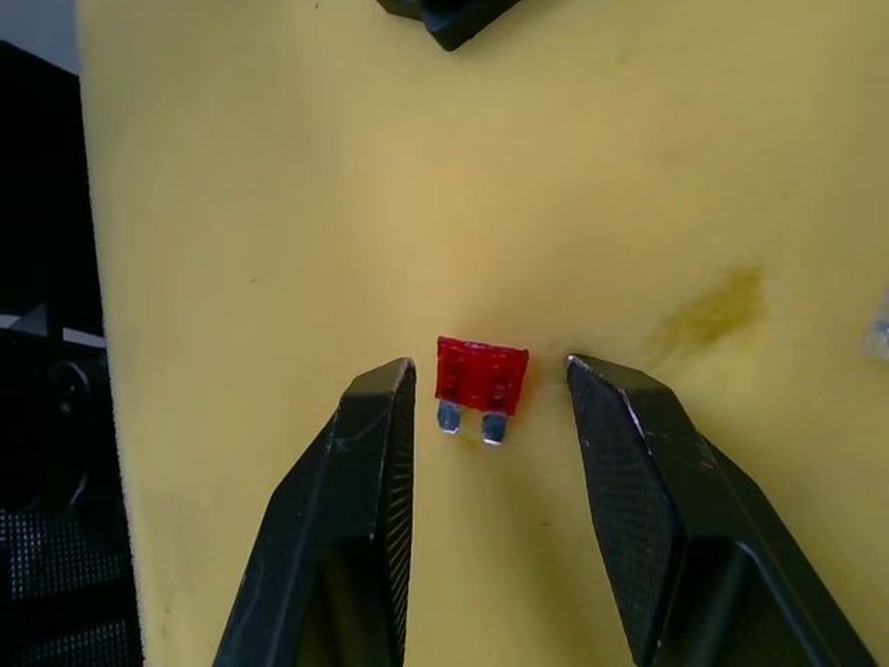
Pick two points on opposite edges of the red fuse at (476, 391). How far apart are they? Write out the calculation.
Actual span ≈ 1.5 cm
Edges: (436, 385), (518, 398)
Span in pixels = √((518 - 436)² + (398 - 385)²) = 83 px
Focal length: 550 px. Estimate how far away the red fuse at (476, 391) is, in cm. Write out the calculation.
Depth = focal length · actual span / span in pixels = 550 · 1.5 / 83 = 9.9 cm
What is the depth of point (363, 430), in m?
0.071
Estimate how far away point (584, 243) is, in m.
0.096
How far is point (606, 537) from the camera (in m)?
0.082
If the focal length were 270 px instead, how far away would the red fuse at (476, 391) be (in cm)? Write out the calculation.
Depth = focal length · actual span / span in pixels = 270 · 1.5 / 83 = 4.9 cm
